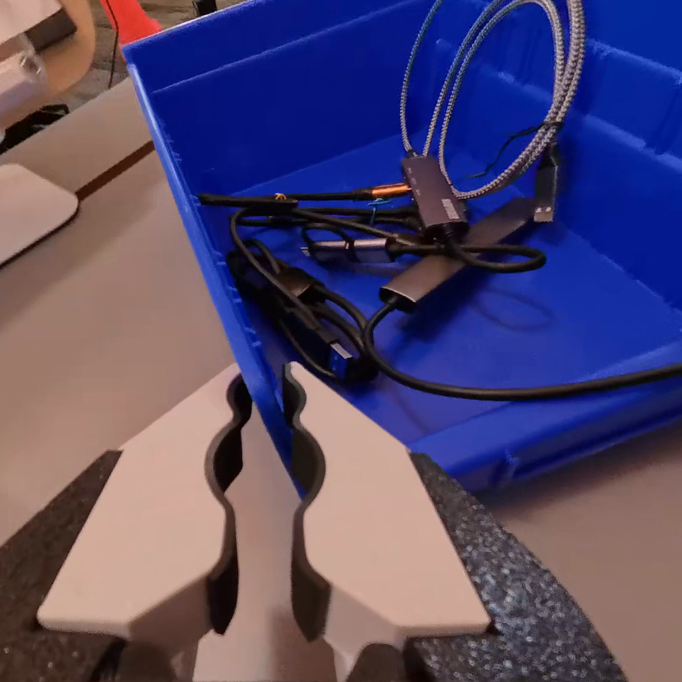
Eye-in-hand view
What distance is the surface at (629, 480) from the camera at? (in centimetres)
19.0cm, roughly.
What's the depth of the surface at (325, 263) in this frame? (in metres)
0.282m from the camera.
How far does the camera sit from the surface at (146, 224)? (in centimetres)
Estimated at 34.4cm.
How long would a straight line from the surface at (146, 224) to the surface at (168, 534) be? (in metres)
It's about 0.325m.
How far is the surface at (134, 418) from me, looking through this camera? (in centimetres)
Close to 22.0cm.
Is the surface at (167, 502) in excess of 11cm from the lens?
no
